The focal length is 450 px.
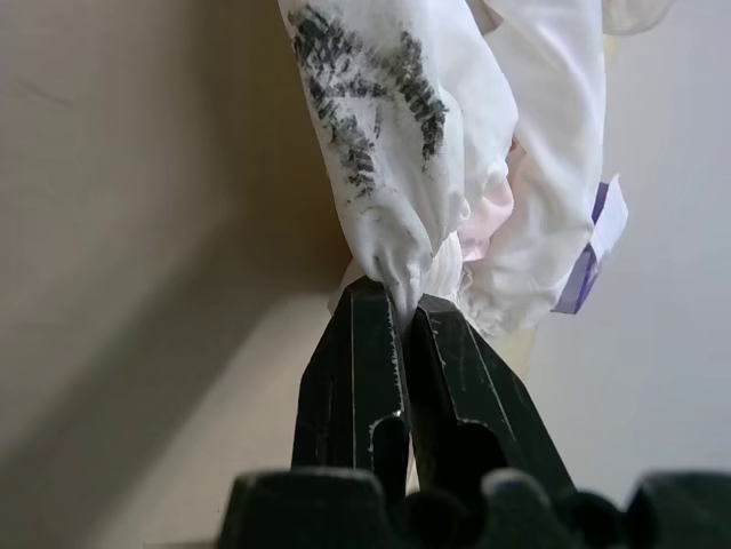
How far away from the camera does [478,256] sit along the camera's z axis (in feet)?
0.551

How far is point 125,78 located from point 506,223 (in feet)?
0.443

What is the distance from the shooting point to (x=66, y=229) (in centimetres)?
7.2

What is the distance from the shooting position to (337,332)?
0.071m

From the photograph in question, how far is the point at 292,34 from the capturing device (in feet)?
0.217

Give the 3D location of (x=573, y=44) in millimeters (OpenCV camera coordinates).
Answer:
(75, -82, 158)

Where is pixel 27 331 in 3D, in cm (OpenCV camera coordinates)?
(-5.4, 0.9, 7.1)

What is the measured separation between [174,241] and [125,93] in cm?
2.8

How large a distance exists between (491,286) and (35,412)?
0.501 ft

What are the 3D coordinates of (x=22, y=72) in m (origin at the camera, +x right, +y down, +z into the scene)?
(-0.048, -0.028, 0.062)

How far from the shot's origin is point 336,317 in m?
0.075

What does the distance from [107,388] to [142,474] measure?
0.080 feet

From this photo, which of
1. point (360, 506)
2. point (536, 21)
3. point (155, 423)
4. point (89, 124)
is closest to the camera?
point (360, 506)

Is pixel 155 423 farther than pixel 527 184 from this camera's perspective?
No

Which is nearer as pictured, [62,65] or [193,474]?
[62,65]

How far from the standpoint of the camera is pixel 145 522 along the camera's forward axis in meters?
0.101

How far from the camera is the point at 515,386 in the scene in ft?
0.215

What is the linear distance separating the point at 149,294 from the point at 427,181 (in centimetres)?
5.7

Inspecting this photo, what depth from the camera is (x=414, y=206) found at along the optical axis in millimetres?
78

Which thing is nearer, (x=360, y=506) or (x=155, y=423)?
(x=360, y=506)

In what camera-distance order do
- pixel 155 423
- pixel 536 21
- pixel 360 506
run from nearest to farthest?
pixel 360 506 < pixel 155 423 < pixel 536 21

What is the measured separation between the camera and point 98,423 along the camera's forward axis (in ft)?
0.283

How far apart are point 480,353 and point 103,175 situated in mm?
68
